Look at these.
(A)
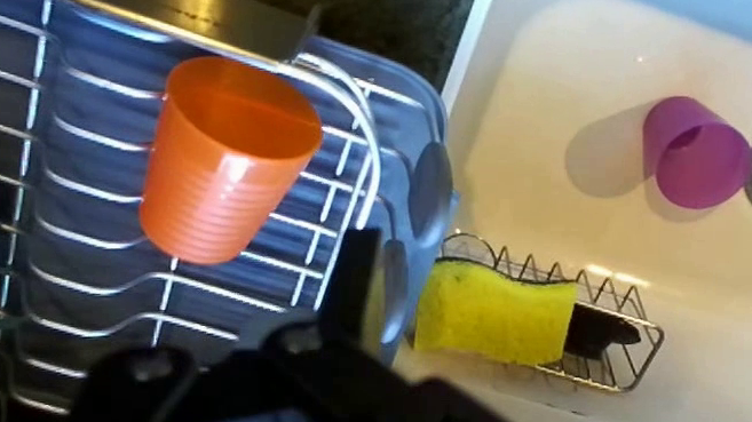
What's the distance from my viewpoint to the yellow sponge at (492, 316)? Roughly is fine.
Seen from the camera, the yellow sponge at (492, 316) lies at a depth of 25in.

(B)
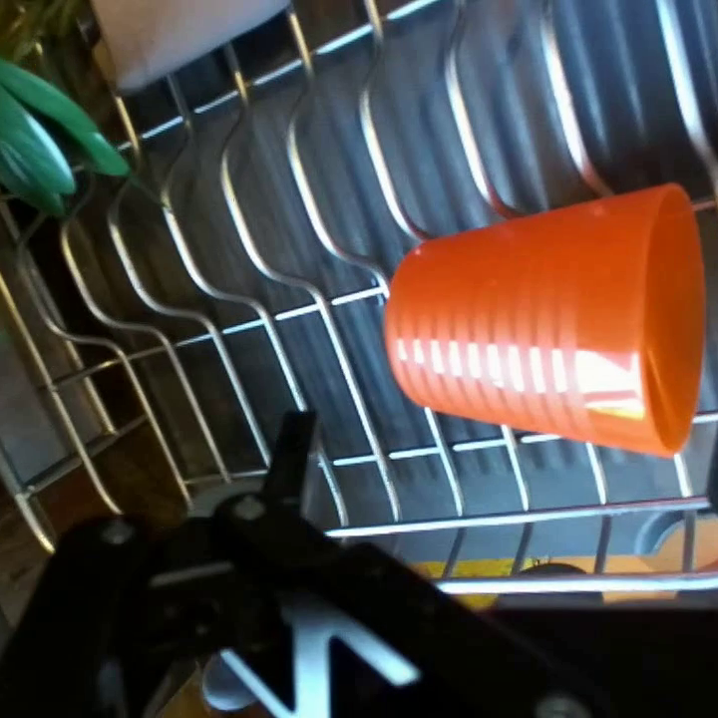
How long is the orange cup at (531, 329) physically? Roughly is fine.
Lengthwise, the orange cup at (531, 329) comes in at around 4in.

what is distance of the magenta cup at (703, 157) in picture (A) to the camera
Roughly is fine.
Relative to the camera, the magenta cup at (703, 157) in picture (A) sits at a depth of 27in.

